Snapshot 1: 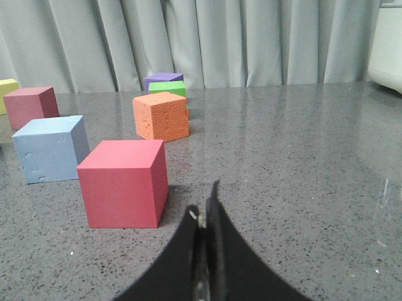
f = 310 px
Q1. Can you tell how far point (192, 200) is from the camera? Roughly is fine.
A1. Somewhere near 31 centimeters.

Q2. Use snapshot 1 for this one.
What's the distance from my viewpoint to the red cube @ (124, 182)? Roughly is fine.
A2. The depth is 25 centimeters.

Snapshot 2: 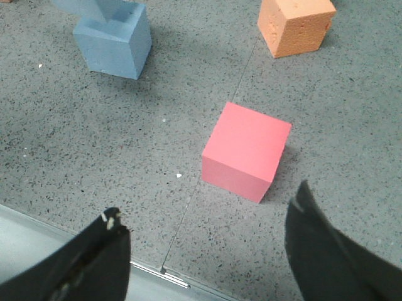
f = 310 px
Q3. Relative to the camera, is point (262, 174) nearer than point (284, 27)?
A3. yep

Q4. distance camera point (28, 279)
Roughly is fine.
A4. The depth is 7 centimeters.

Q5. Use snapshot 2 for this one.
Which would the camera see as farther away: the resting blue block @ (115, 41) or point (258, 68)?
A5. Point (258, 68) is further.

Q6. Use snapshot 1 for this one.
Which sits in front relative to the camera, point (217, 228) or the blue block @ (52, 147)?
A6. Pretty sure it's point (217, 228).

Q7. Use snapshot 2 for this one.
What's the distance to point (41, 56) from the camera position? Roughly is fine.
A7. 39 centimeters from the camera.

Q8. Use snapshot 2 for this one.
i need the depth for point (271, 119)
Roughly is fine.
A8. Somewhere near 27 centimeters.

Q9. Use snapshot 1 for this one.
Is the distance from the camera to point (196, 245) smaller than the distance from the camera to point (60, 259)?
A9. yep

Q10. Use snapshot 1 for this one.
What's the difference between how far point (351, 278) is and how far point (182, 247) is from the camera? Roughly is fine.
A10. Depth difference is 13 centimeters.

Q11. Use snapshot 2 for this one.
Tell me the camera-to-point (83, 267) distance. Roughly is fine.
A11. Somewhere near 8 centimeters.

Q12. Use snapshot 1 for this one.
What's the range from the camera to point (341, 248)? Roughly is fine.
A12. 24 centimeters or so.

